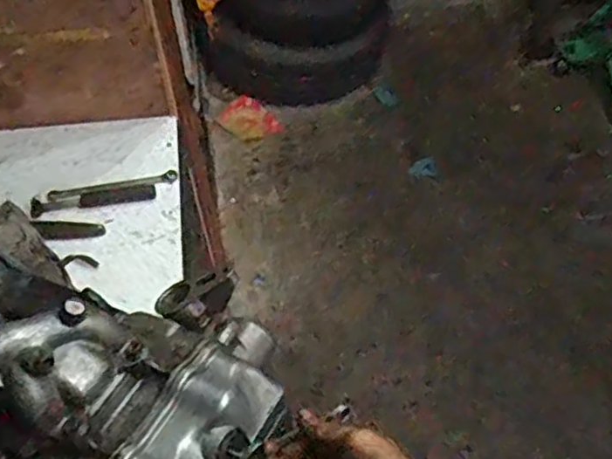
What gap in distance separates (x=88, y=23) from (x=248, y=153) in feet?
3.324

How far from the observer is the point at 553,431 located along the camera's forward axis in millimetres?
1408

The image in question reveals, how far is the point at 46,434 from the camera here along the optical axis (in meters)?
0.454

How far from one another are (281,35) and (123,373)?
4.789 ft

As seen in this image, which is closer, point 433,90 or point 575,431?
point 575,431

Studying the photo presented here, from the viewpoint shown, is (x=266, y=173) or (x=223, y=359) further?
(x=266, y=173)

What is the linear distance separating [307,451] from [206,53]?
1468 millimetres

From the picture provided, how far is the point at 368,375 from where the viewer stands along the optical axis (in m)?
1.522

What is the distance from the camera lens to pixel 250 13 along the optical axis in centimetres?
174.5

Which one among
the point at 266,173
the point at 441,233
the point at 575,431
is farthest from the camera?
the point at 266,173

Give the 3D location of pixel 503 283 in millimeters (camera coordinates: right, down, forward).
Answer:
(451, 123, 1517)

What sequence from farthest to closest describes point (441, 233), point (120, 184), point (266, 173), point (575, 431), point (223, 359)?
point (266, 173), point (441, 233), point (575, 431), point (120, 184), point (223, 359)

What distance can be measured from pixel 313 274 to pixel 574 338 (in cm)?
61.1

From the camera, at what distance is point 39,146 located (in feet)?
3.268

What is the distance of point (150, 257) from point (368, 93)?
120.6 cm

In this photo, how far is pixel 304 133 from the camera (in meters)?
1.938

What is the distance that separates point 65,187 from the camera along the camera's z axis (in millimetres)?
936

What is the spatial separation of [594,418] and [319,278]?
0.664 metres

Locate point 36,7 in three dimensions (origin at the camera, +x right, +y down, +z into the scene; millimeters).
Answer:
(-347, -286, 842)

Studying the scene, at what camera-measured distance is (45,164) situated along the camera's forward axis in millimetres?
966

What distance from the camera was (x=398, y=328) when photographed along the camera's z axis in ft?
5.077

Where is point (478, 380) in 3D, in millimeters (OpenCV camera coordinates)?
(385, 336, 1478)

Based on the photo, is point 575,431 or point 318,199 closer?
point 575,431
